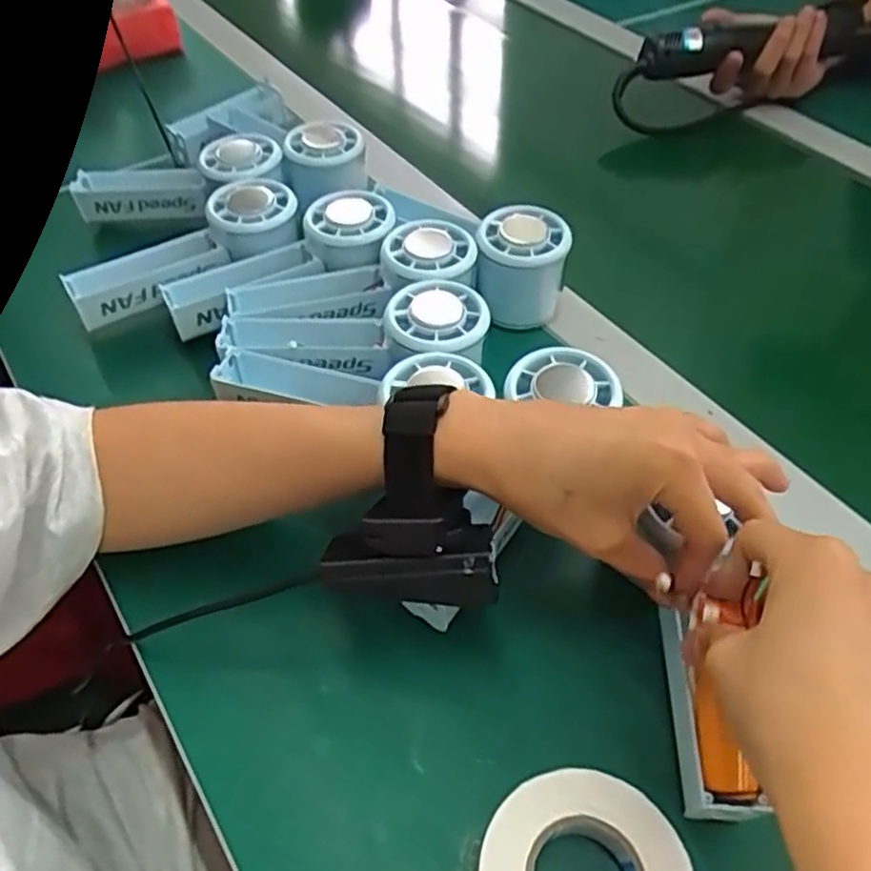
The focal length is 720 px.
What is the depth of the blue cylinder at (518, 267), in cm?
46.1
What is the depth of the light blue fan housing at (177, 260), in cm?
46.4
